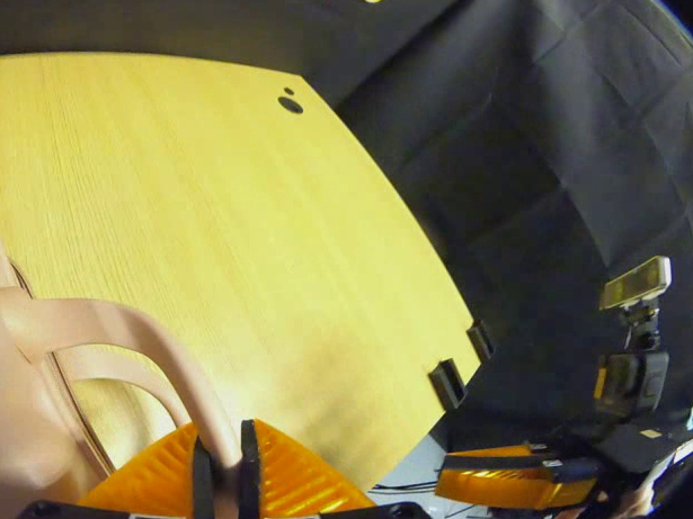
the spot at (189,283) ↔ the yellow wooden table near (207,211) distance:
10.3 cm.
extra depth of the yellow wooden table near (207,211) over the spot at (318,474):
28.0 cm.
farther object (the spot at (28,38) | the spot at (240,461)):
The spot at (28,38).
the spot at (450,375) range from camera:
49.9 cm.
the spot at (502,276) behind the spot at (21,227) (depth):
93.5 cm.
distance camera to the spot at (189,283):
31.4 cm.
